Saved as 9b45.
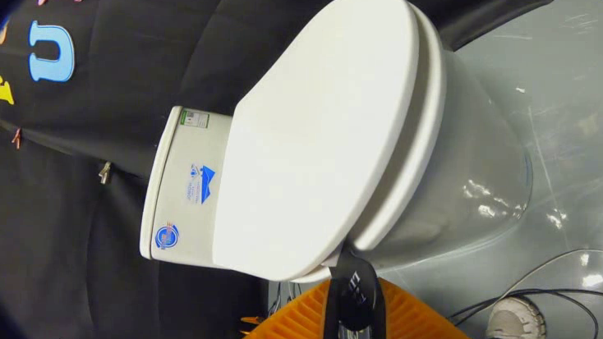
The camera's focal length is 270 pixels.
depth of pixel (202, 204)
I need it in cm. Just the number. 49.0
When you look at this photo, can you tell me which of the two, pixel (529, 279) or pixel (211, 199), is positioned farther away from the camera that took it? pixel (211, 199)
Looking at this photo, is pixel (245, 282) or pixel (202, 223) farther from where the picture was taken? pixel (245, 282)
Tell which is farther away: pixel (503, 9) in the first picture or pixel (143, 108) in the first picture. pixel (143, 108) in the first picture
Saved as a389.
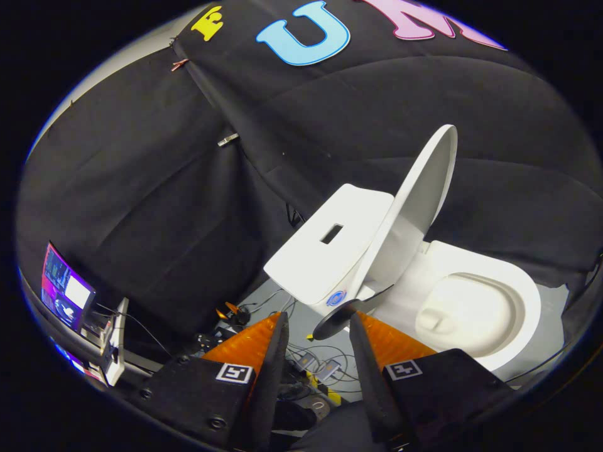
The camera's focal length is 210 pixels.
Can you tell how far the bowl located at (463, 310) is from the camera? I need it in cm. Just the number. 29.5
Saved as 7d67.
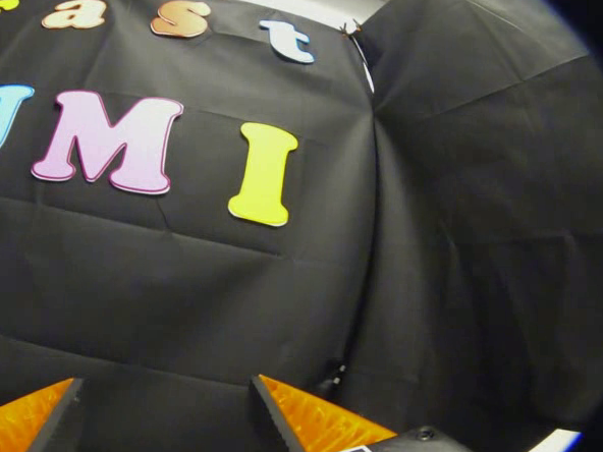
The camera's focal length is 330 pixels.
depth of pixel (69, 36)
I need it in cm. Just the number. 71.7
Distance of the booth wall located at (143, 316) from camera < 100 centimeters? yes
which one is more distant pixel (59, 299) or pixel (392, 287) pixel (392, 287)
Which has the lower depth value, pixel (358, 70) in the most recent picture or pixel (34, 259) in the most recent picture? pixel (34, 259) in the most recent picture
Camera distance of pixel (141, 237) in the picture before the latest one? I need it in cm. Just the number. 75.6
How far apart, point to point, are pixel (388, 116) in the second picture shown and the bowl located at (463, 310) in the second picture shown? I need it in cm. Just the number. 61.8
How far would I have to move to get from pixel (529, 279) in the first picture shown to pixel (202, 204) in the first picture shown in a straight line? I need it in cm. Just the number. 55.8
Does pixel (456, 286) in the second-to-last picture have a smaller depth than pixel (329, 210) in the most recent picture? yes
